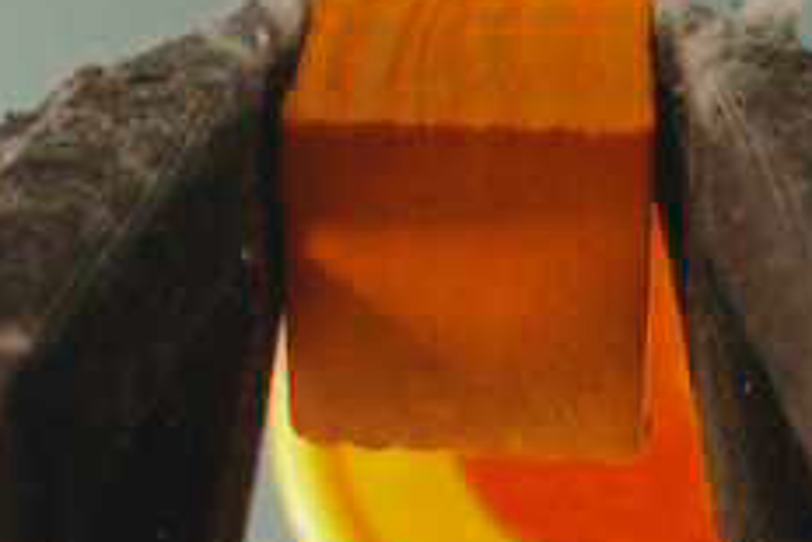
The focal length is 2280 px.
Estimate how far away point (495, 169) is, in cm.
13.1
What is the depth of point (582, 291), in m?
0.134
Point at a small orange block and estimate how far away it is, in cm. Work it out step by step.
Location: (470, 117)
Opposite edges: (283, 212), (644, 222)
Size in pixels = √((644 - 283)² + (222 - 212)²) = 361 px
Physical size ≈ 2.1 cm
Depth = focal length · physical size / size in pixels = 2280 · 2.1 / 361 = 13.3 cm
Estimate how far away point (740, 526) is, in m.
0.128
